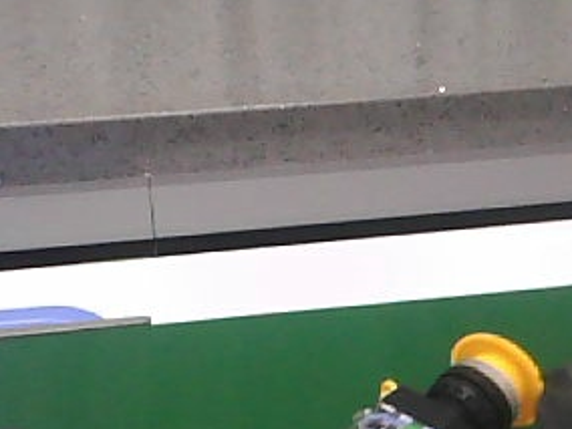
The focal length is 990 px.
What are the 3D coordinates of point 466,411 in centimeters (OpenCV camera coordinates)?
(6.3, 6.9, 34.1)

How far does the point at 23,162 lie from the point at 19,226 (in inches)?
1.86

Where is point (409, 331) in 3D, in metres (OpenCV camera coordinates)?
(0.053, 0.050, 0.419)

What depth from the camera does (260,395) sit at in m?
0.387

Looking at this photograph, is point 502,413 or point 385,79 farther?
point 385,79

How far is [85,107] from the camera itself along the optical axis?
22.71 inches

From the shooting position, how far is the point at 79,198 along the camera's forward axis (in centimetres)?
59.4

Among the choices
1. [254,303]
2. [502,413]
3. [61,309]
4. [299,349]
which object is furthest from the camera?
[254,303]

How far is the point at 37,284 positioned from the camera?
58.3 cm

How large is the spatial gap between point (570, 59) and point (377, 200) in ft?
0.479

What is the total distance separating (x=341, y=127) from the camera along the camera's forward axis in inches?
23.01

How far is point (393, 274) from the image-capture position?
58.1cm

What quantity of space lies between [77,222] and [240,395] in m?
0.250

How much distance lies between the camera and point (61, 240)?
608mm

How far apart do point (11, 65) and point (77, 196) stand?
110 mm

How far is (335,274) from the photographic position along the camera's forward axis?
0.583 meters

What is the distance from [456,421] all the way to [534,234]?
0.303 metres

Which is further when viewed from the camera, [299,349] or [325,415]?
[299,349]

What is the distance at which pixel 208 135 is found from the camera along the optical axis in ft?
1.893

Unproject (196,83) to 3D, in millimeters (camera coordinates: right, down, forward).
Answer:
(-54, -79, 603)

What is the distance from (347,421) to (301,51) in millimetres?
335

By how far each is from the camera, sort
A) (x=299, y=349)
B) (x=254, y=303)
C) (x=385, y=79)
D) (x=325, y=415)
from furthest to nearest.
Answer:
1. (x=385, y=79)
2. (x=254, y=303)
3. (x=299, y=349)
4. (x=325, y=415)

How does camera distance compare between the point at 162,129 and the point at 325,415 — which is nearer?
the point at 325,415
